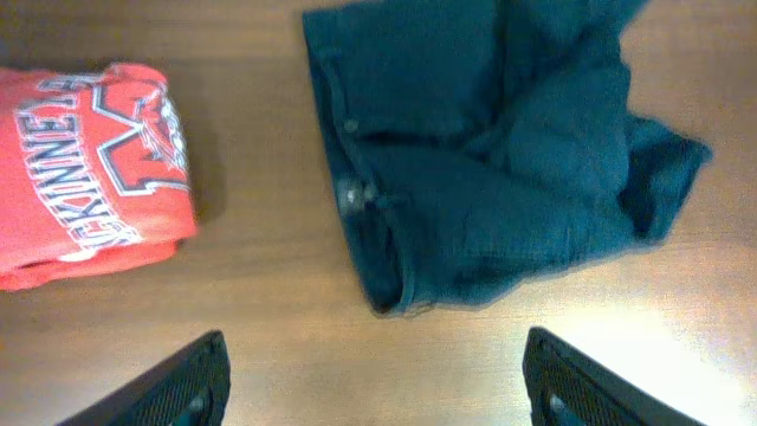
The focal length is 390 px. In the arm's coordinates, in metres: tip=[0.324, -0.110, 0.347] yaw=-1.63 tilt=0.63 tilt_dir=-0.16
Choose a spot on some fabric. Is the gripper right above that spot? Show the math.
Fabric: at (505, 178)
Going straight down, the gripper lands at: (356, 295)
Gap right in the image ≈ 0.164 m
Gap up in the image ≈ 0.130 m
Image right, in the arm's axes = (cos(yaw), sin(yaw)) = (cos(-1.63), sin(-1.63)) = (-0.059, -0.998)
Image up, in the arm's axes = (-sin(yaw), cos(yaw)) = (0.998, -0.059)
Move = gap right × image right + gap up × image up = 0.164 × (-0.059, -0.998) + 0.130 × (0.998, -0.059) = (0.120, -0.171) m
New position = tip + move = (0.324, -0.110) + (0.120, -0.171) = (0.444, -0.281) m
Distance to move = √(0.120² + (-0.171)²) = 0.209 m
Lined up (within 0.02 m)? 0.209 ≥ 0.02, so no
